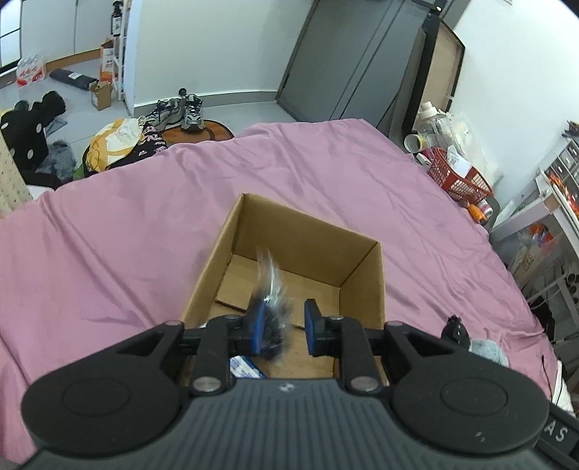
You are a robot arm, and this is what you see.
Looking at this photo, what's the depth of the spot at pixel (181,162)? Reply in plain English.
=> Its depth is about 36.7 cm.
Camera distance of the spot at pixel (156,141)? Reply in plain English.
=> Looks like 82.8 cm.
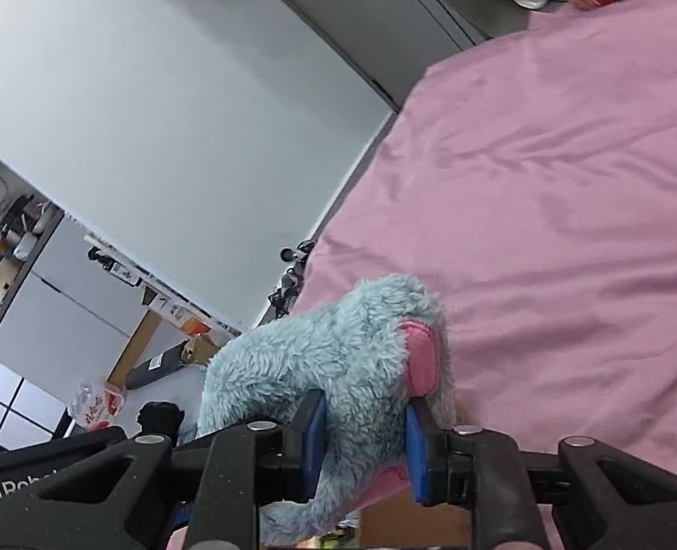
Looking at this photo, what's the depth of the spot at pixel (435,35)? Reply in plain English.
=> Its depth is about 132.9 cm.
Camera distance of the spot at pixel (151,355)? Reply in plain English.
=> Looks like 235.1 cm.
